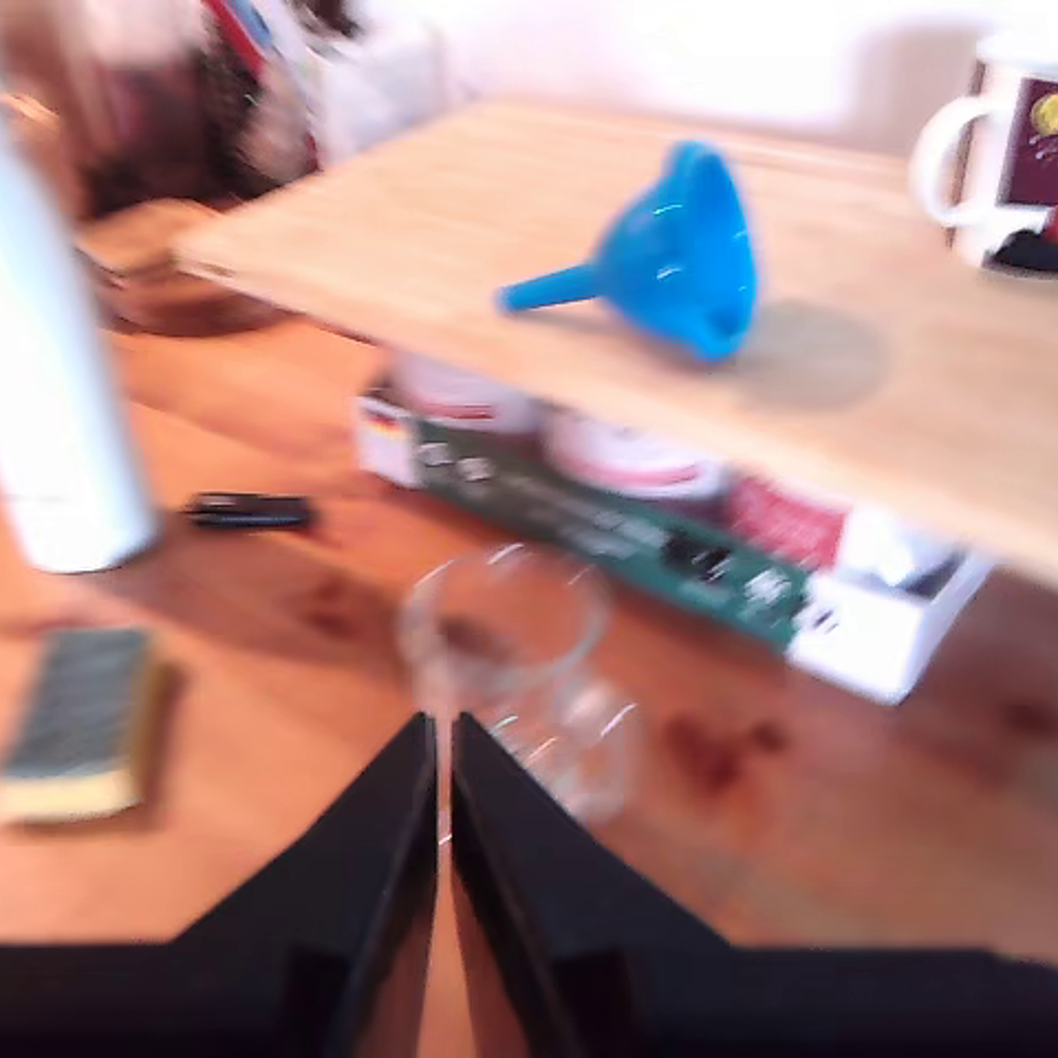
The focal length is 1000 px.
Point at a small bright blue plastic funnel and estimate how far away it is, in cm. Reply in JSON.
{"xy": [673, 263], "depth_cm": 36.5}
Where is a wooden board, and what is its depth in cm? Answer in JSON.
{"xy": [920, 384], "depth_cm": 37.0}
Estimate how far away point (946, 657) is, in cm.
44.9
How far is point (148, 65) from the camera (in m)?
0.915
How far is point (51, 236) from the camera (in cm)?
45.6
